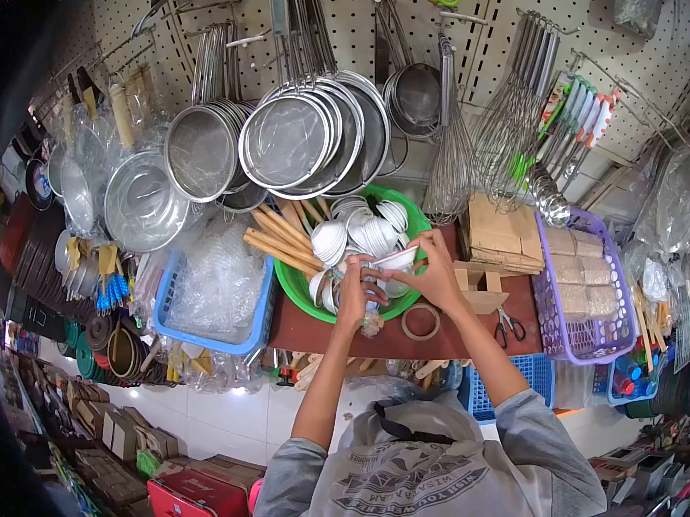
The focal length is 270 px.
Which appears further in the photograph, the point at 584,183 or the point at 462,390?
the point at 462,390

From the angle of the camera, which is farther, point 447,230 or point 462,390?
point 462,390

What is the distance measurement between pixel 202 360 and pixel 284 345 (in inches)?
20.09

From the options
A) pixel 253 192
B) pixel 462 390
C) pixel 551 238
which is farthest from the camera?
pixel 462 390

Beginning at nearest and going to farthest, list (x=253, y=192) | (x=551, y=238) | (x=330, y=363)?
(x=330, y=363), (x=253, y=192), (x=551, y=238)

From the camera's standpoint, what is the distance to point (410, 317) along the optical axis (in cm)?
61.7

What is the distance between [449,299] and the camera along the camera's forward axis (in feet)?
1.30

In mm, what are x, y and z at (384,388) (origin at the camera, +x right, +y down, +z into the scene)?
(137, 495, 919)

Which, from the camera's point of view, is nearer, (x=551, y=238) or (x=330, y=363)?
(x=330, y=363)

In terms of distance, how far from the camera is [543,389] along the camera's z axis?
2.614ft

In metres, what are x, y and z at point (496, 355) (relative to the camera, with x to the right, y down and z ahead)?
(0.242, 0.161, 0.361)

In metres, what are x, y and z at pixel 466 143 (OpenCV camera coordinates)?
(0.226, -0.223, 0.434)

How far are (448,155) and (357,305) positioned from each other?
0.34 m

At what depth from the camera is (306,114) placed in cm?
30.3

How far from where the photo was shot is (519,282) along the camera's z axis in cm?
61.7

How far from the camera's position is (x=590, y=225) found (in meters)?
0.57

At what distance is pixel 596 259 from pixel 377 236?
65.8cm

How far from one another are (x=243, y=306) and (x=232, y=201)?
211 millimetres

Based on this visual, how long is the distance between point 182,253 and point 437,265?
2.018ft

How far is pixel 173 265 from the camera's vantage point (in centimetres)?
58.6

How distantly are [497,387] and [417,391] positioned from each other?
0.56 m

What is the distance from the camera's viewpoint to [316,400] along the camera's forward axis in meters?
0.38

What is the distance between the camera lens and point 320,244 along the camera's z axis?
0.55 metres
